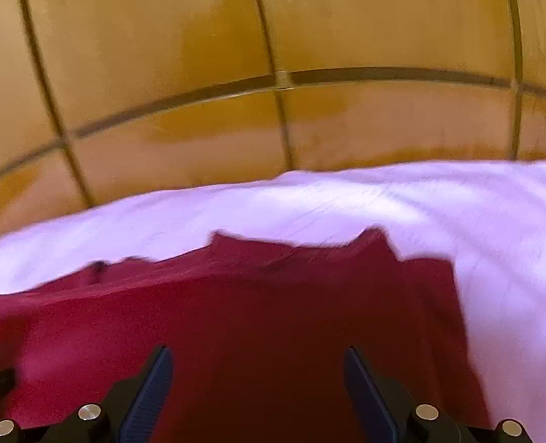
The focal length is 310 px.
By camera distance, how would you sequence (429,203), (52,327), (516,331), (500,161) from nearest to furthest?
(516,331)
(52,327)
(429,203)
(500,161)

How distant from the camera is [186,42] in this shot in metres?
0.375

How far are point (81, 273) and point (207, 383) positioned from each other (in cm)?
21.2

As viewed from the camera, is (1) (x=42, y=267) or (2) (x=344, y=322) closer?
(2) (x=344, y=322)

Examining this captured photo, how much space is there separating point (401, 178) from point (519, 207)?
15.5 centimetres

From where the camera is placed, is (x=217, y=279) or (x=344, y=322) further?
(x=217, y=279)

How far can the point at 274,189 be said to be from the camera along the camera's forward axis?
37.6 centimetres

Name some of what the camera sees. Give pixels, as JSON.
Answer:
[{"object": "pink bedspread", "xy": [540, 263]}]

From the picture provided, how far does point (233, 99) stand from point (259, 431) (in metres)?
0.405

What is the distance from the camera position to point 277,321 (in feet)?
0.580

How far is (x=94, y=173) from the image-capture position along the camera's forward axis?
0.488 m

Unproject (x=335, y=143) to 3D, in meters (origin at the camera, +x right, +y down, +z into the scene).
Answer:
(0.091, -0.116, 0.448)

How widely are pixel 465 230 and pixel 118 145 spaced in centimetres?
49.3

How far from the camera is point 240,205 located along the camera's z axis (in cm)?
35.5

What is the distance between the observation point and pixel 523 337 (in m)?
0.151

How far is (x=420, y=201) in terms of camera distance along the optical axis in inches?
12.18

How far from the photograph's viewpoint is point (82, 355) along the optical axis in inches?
6.81

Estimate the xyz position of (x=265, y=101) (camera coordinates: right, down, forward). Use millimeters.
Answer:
(-9, -170, 420)
